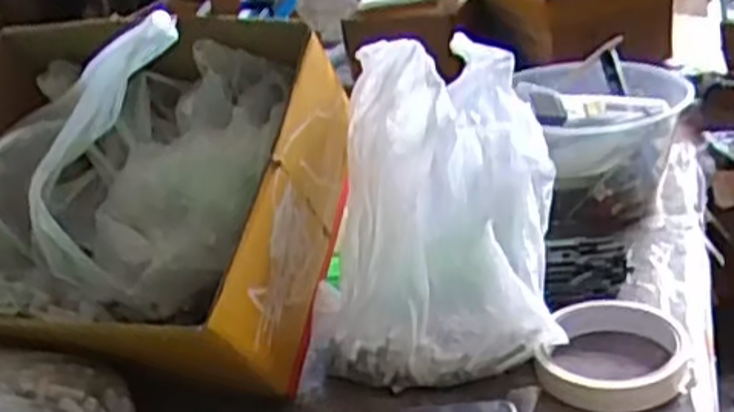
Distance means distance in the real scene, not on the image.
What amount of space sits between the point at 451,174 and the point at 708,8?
1652 millimetres

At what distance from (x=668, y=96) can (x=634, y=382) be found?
0.29 m

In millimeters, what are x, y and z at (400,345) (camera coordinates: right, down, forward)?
(21, 85, 546)

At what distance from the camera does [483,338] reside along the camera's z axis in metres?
0.53

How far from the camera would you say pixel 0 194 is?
0.52 meters

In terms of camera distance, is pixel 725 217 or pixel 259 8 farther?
pixel 725 217

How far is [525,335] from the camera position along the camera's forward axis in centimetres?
52.0

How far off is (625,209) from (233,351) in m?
0.34

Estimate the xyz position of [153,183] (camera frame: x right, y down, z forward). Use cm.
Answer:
(-12.7, -1.3, 53.1)

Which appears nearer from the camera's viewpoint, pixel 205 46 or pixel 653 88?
pixel 205 46

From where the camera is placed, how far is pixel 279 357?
50.9 centimetres

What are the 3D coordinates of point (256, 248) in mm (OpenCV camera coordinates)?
(-59, 23, 480)

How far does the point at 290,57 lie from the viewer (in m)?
0.55

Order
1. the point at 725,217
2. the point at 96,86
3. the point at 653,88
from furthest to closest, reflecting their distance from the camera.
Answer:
the point at 725,217, the point at 653,88, the point at 96,86

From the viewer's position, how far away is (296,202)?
51.8cm

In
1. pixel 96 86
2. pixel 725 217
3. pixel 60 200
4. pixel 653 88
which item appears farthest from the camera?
pixel 725 217

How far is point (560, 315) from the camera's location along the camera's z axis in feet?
1.81

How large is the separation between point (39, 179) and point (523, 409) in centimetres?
30.4

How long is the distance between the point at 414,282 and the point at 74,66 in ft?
0.87

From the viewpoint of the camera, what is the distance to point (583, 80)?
73.9cm

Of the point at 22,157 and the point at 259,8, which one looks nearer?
the point at 22,157

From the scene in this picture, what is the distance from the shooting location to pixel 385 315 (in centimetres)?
55.1
